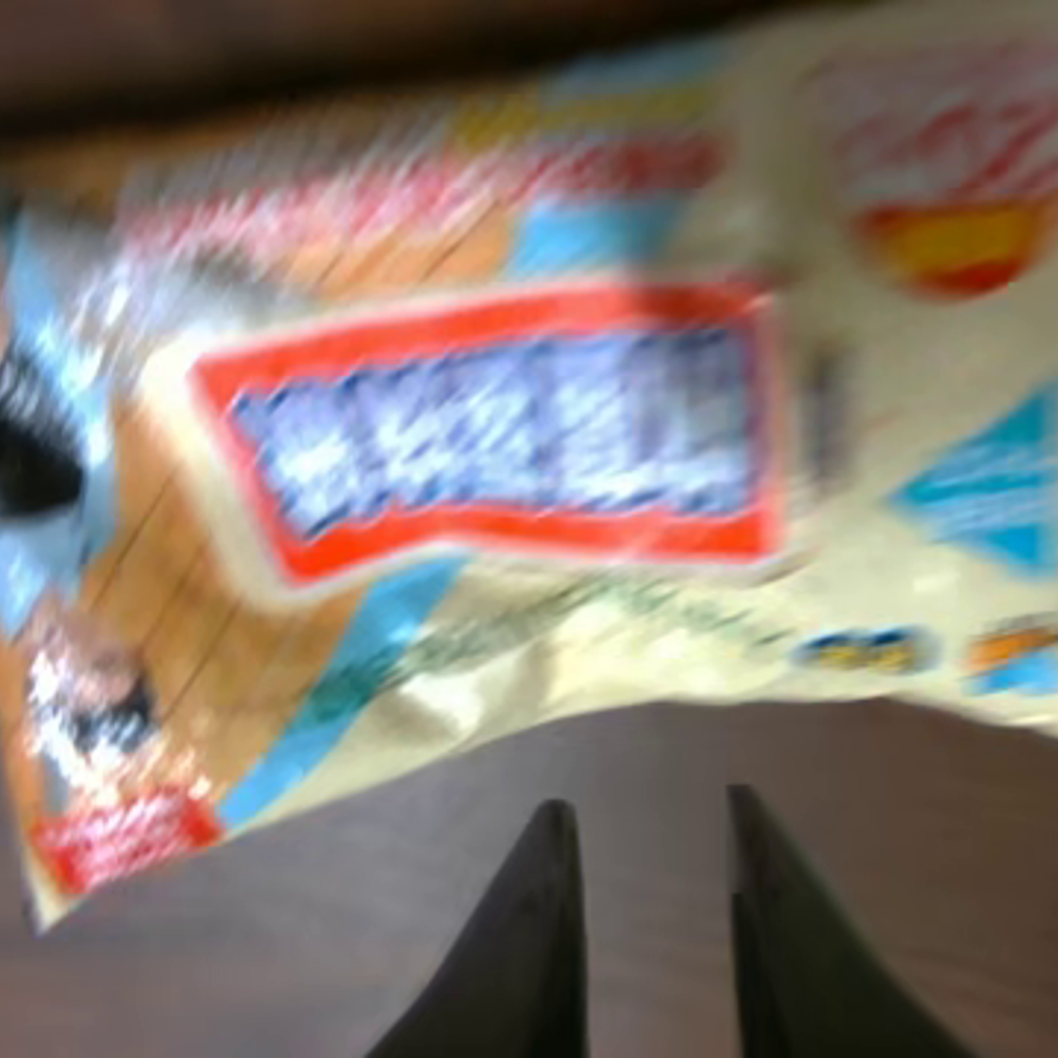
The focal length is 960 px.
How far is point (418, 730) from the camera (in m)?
0.187
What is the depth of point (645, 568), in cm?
17.3
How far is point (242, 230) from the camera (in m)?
0.150
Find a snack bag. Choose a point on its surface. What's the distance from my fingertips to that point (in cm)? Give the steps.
Where the fingertips would meet: pixel (621, 875), depth ~ 9.5 cm
Snack bag: pixel (589, 386), depth ~ 16.0 cm
Forward = object depth - fingertip depth = 16.0 - 9.5 = 6.5 cm
Right of the fingertips ~ -0.6 cm
Down from the fingertips ~ -5.8 cm
Straight-line distance = sqrt(forward**2 + right**2 + down**2) = sqrt(6.5**2 + (-0.6)**2 + (-5.8)**2) = 8.7 cm
